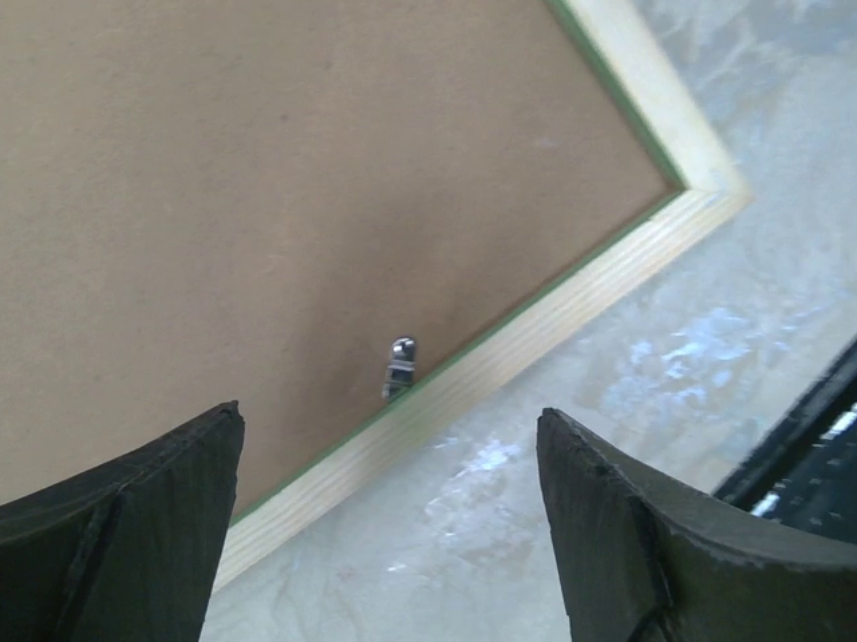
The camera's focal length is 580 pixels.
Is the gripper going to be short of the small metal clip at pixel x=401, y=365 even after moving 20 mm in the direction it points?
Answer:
yes
